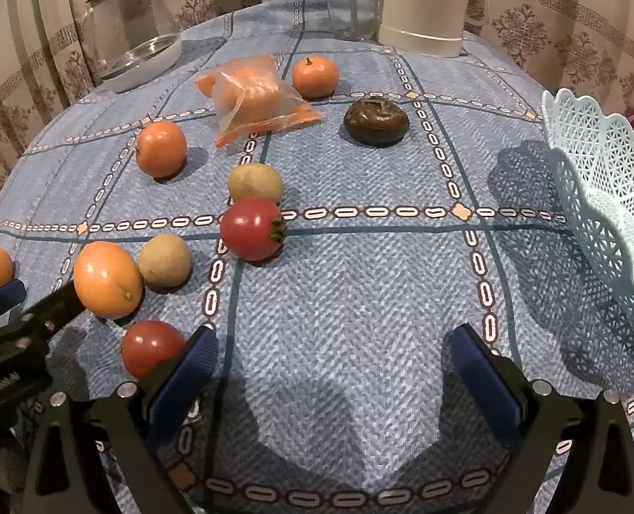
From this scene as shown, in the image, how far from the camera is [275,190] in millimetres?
141

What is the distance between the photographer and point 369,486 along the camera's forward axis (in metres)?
0.08

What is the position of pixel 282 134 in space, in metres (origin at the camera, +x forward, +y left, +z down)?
(0.190, 0.025, -0.087)

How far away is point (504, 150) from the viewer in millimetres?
169

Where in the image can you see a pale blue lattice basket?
[623, 223]

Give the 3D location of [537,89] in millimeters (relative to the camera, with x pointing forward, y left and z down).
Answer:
(240, -285, -217)

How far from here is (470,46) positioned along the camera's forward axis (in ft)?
1.02

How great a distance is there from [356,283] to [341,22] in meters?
0.42

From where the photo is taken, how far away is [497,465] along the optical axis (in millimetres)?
72

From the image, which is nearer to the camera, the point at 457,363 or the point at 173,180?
the point at 457,363

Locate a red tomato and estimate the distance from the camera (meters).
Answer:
(151,347), 0.093 meters

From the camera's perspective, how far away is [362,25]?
0.32 m

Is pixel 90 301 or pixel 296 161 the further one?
pixel 296 161

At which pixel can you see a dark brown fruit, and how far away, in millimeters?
[377,122], 164 millimeters

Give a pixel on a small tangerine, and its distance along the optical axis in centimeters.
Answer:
(315, 77), 19.8 centimeters

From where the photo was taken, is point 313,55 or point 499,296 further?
point 313,55

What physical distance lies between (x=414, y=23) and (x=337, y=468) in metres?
0.43

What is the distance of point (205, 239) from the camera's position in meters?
0.15

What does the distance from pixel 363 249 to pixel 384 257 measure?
0.01m

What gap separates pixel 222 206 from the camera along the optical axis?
6.20 inches

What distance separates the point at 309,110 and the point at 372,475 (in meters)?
0.22
